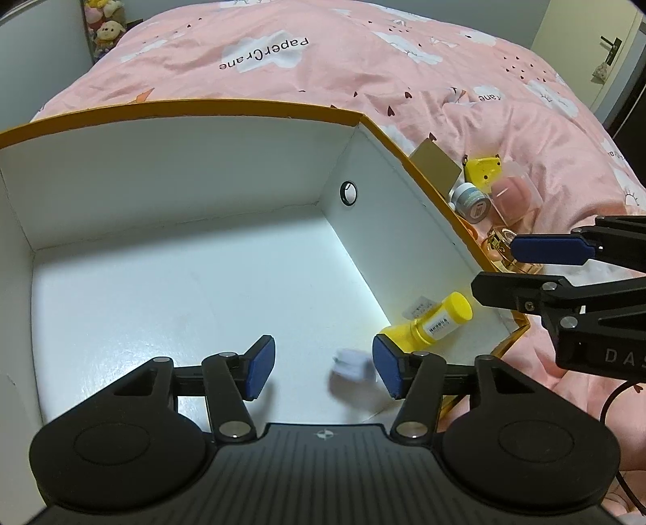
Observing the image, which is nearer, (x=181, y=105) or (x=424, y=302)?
(x=181, y=105)

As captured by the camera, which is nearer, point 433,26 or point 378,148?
point 378,148

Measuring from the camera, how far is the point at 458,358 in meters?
0.191

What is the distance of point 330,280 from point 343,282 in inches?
0.49

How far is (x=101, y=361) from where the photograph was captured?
0.156 metres

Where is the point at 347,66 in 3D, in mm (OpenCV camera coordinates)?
(38, -336, 420)

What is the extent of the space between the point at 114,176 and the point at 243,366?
6.60 inches

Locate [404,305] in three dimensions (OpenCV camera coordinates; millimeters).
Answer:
(66, 30, 243)

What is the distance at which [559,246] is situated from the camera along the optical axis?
0.429 ft

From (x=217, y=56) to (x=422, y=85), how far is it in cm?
38.0

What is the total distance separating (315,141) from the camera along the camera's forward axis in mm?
238

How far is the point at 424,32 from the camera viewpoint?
725mm

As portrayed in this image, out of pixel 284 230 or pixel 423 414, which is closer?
pixel 423 414

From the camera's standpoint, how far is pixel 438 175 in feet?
0.996

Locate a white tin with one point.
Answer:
(350, 366)

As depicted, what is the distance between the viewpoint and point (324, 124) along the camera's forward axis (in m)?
0.225

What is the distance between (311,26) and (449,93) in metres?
0.301

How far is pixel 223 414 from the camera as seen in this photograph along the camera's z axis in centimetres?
6.4

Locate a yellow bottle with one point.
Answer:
(434, 323)
